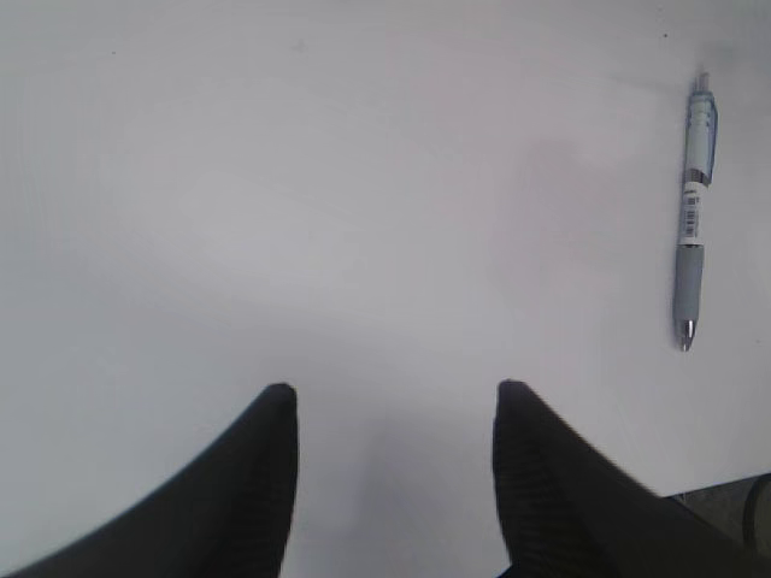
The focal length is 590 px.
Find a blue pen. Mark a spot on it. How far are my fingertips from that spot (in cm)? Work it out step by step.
Where the fingertips would meet: pixel (396, 425), depth: about 12.0 cm
Blue pen: pixel (692, 218), depth: about 31.0 cm
Ahead = object depth - fingertip depth = 31.0 - 12.0 = 19.0 cm
Right of the fingertips: about 15.7 cm
Down from the fingertips: about -5.8 cm
Total distance = sqrt(ahead^2 + right^2 + down^2) = sqrt(19.0^2 + 15.7^2 + (-5.8)^2) = 25.3 cm
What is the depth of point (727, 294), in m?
0.32
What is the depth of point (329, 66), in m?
0.30
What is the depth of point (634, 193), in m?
0.32
